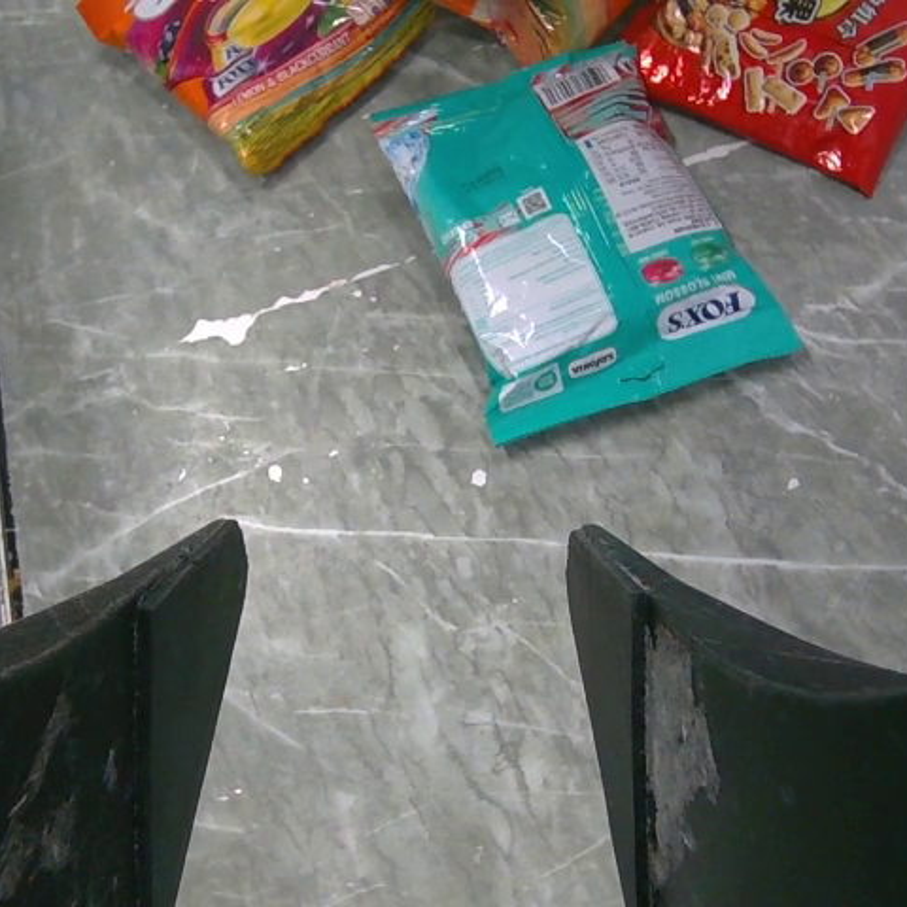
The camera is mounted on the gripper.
Is the small red packet at (817, 80) positioned less than 0.2 metres from the arm's fingertips?
no

How far is the orange multicolour packet at (539, 29) laterally from where the fingertips are in m? No need to be exact.
right 0.05

Tell me how much farther the gripper must advance to line up with the orange multicolour packet at (539, 29). (Unit: m) No need to be exact.
0.30

